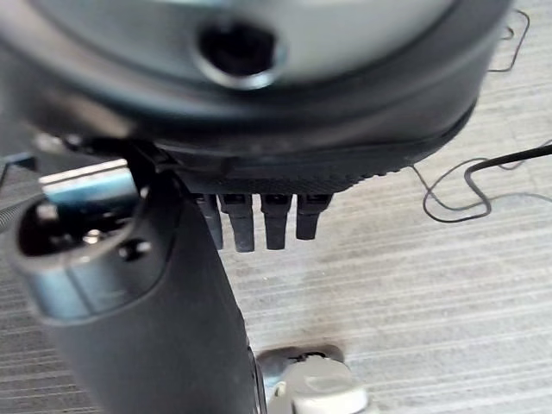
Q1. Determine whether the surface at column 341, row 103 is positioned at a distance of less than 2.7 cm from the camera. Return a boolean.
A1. False

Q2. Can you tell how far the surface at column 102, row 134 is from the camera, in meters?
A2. 0.055 m.

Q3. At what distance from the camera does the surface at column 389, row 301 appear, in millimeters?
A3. 594 mm.

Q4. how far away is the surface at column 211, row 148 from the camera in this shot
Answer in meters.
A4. 0.061 m.

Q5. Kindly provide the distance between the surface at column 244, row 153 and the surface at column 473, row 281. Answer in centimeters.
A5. 69.2 cm.

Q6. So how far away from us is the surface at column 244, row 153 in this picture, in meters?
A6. 0.063 m.

